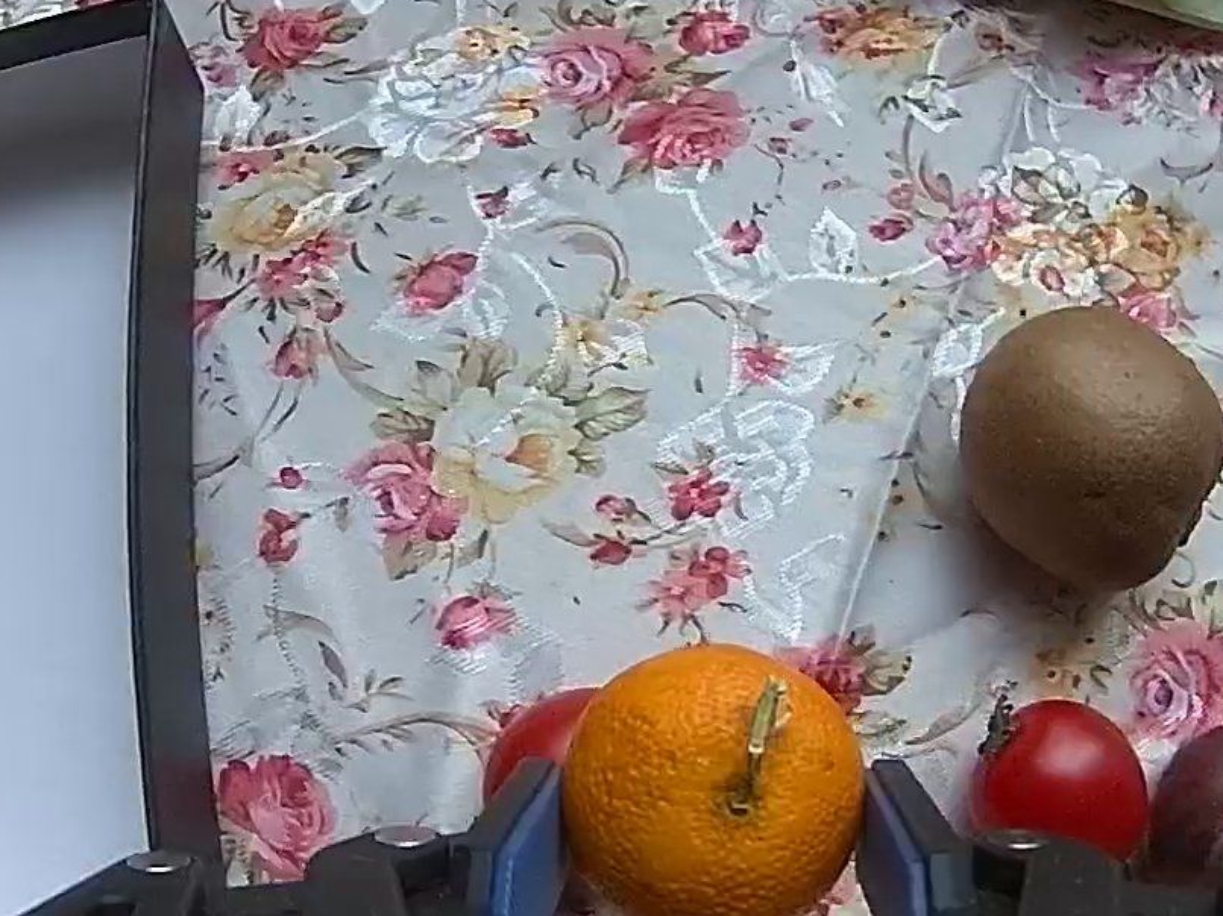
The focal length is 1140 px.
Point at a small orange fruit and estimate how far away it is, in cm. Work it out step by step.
Pixel: (713, 769)
Endpoints: (577, 729), (845, 863)
Apparent span = sqrt((845 - 577)^2 + (863 - 729)^2) = 300 px
True span ≈ 3.7 cm
Distance = focal length * true span / apparent span = 1140 * 3.7 / 300 = 14.1 cm
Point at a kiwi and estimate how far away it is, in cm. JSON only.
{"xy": [1093, 434], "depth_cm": 19.9}
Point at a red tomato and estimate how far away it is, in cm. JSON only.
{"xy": [1059, 769], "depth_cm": 19.7}
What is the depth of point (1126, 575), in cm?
21.0
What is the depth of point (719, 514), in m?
0.23
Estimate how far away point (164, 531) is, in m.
0.19
